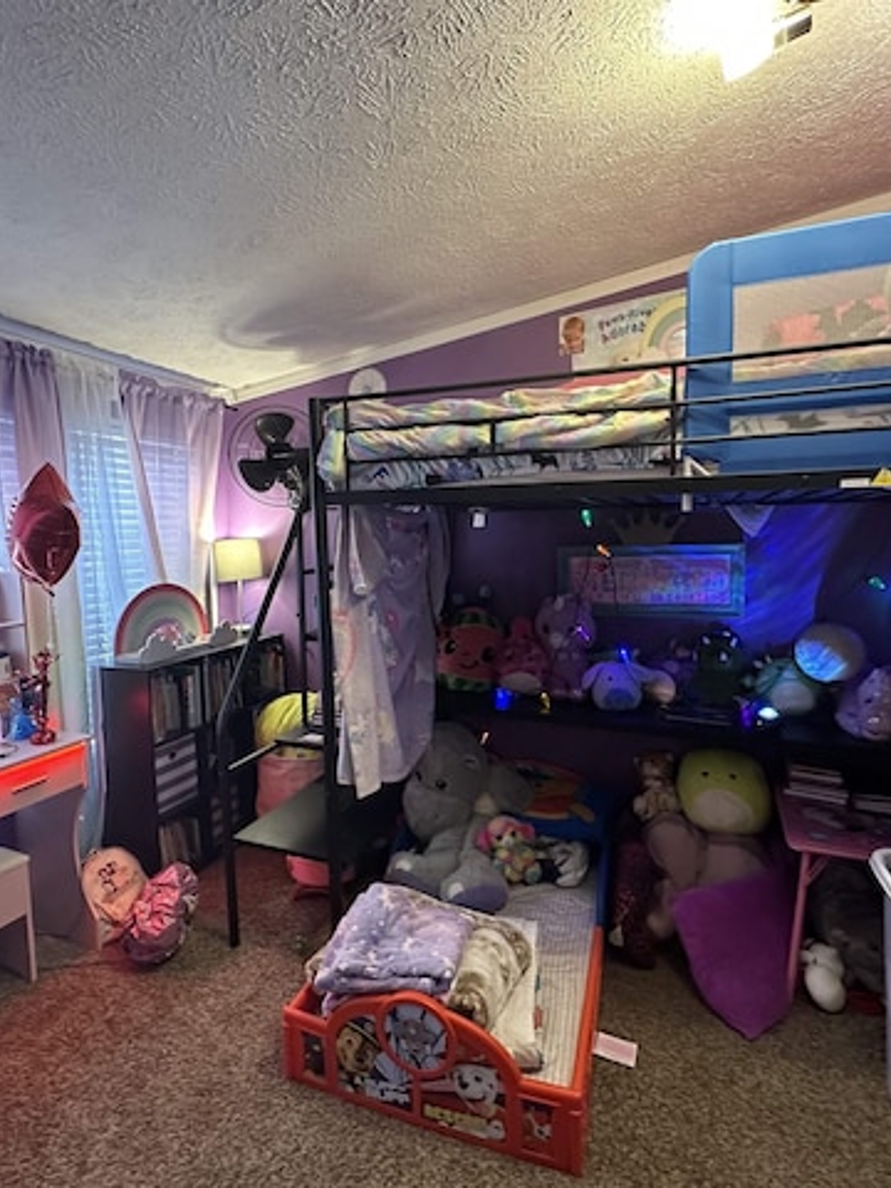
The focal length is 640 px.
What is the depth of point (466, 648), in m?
2.828
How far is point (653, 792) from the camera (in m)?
2.468
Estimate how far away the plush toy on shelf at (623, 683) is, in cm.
254.7
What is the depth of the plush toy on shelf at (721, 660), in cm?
247.1
